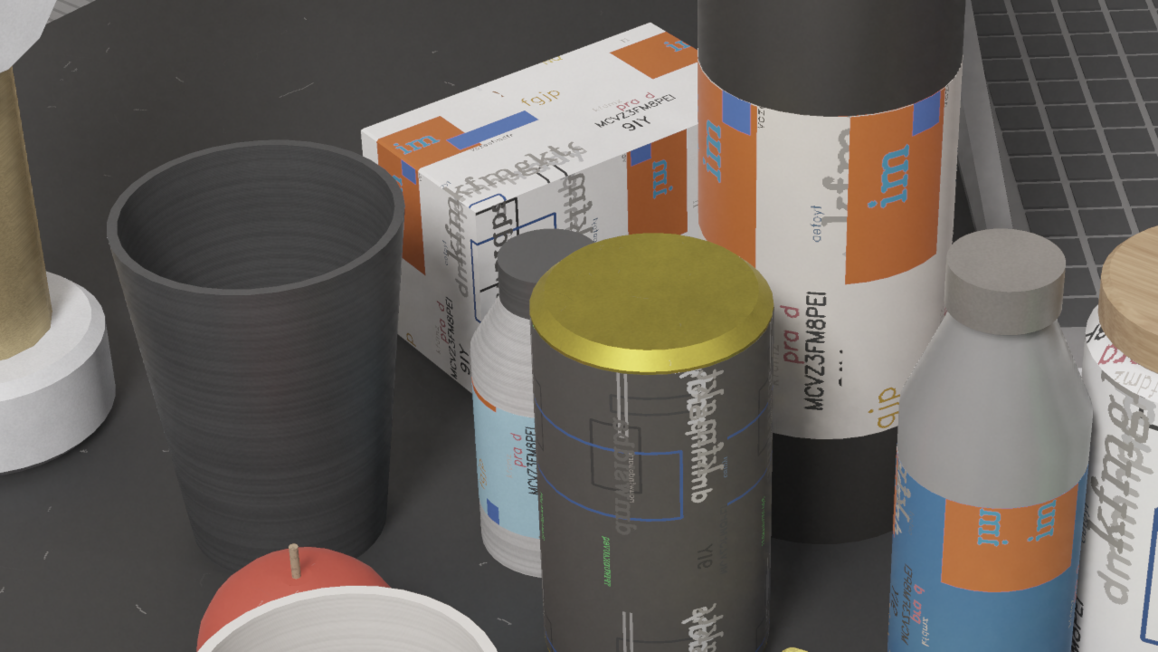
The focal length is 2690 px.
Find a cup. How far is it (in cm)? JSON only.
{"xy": [270, 358], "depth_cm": 76.2}
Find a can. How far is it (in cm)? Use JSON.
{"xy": [654, 446], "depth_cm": 71.3}
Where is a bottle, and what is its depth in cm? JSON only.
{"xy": [991, 461], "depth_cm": 68.7}
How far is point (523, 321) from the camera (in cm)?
77.8
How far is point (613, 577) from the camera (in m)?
0.74
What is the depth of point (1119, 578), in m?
0.73
